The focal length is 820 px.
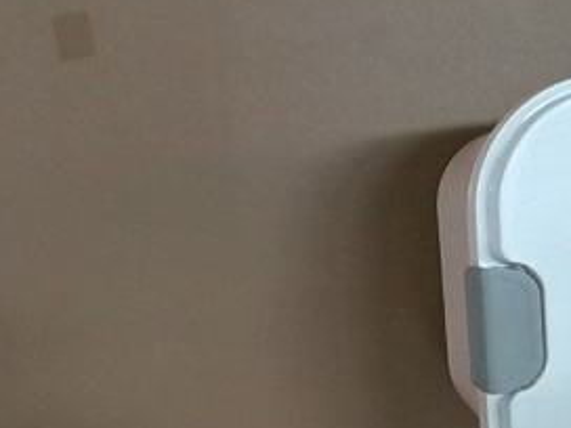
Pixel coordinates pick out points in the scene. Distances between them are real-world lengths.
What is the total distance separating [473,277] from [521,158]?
0.063 m

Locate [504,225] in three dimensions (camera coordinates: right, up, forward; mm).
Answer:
(106, -7, 421)

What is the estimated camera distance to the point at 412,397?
583 millimetres

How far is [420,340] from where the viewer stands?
0.581 meters

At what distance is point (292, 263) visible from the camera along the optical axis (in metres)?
0.564

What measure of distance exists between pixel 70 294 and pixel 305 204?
172 mm

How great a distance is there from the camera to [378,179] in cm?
57.0

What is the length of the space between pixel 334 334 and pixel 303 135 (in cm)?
13.8

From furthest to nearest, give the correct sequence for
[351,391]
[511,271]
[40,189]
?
[351,391] → [40,189] → [511,271]

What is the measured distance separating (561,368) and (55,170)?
1.077 ft

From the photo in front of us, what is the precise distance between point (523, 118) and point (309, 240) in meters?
0.183

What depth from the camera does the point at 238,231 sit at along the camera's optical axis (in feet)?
1.827

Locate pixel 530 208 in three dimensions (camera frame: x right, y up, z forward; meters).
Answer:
(0.118, 0.002, 0.423)

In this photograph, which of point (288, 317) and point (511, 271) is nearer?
point (511, 271)

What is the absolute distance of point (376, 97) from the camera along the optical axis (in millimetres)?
566

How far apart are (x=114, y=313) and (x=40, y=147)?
12.3 centimetres

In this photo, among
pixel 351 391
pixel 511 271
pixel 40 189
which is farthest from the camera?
pixel 351 391

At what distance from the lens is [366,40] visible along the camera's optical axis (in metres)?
0.563

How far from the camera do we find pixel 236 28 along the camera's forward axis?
54.9 centimetres

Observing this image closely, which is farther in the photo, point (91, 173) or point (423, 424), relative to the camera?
point (423, 424)

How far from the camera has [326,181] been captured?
564 mm

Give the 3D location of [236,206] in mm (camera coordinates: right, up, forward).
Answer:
(-34, 5, 556)

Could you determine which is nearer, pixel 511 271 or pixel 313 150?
pixel 511 271
